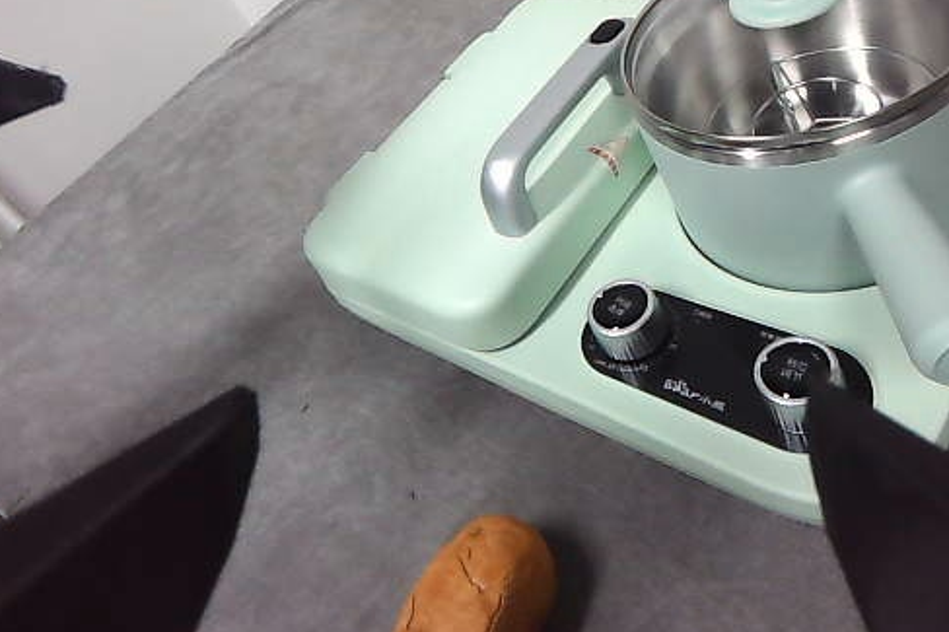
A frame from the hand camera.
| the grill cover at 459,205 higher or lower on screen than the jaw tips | higher |
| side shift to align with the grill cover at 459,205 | 3.9 centimeters to the left |
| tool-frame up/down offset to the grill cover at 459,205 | 10.1 centimeters down |
